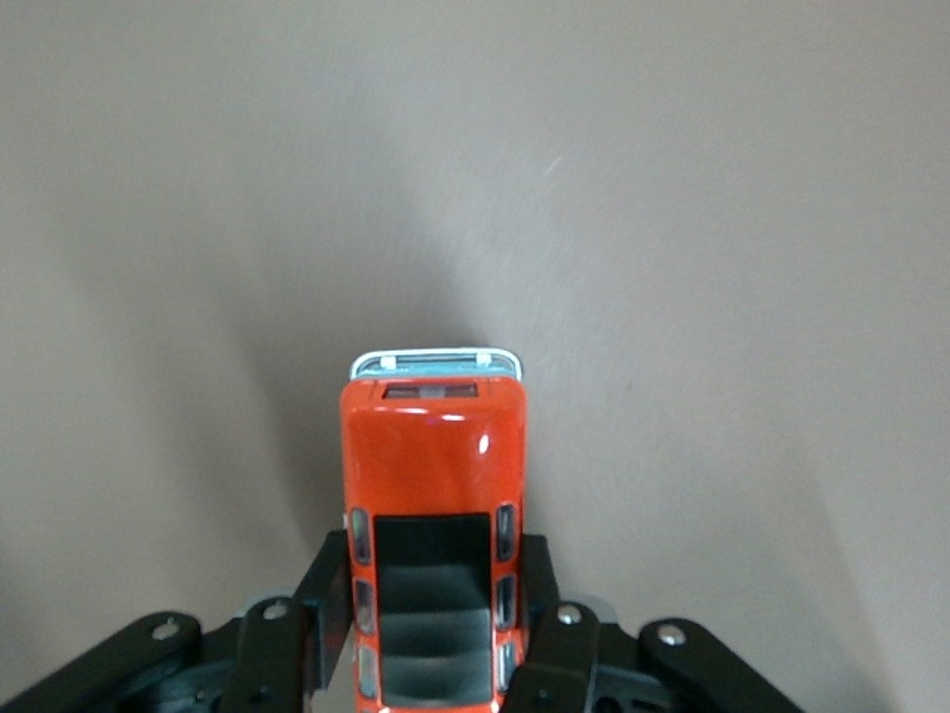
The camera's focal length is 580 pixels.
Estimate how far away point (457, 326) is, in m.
0.204
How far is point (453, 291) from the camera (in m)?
0.204
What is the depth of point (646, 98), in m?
0.204
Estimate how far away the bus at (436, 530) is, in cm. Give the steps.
Real size ≈ 4.3 cm
Opposite edges: (348, 531), (522, 530)
Size in the image = √((522 − 348)² + (531 − 530)²) = 174 px
Depth = focal length × real size ÷ size in the image = 580 × 4.3 ÷ 174 = 14.3 cm
